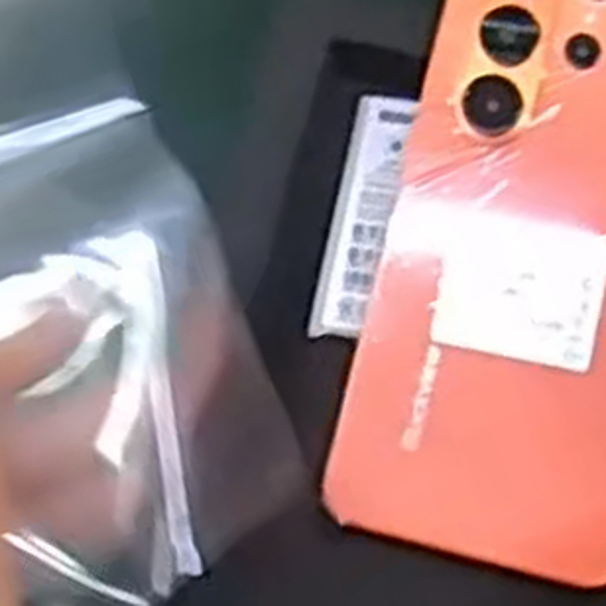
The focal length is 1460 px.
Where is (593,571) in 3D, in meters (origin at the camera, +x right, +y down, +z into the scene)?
(0.070, 0.065, 0.357)

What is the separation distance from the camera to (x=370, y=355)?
379mm

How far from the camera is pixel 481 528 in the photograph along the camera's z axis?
0.365 m

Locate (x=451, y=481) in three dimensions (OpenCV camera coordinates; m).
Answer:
(0.037, 0.044, 0.368)

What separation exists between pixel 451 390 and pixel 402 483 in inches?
1.04

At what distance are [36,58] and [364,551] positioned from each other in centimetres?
18.1

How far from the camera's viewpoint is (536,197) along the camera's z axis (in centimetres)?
37.6

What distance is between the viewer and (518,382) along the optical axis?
1.212ft

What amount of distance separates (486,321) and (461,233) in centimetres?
2.4

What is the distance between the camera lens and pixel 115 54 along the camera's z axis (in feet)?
1.447

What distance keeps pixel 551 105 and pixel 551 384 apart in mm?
74

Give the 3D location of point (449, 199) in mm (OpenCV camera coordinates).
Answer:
(39, -27, 381)

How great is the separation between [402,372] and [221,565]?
6.6 centimetres

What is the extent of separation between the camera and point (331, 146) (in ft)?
1.343

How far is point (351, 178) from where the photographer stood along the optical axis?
40.9 cm

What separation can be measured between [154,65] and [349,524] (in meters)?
0.157

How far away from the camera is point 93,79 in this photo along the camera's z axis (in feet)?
1.442

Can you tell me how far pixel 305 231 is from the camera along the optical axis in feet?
1.318
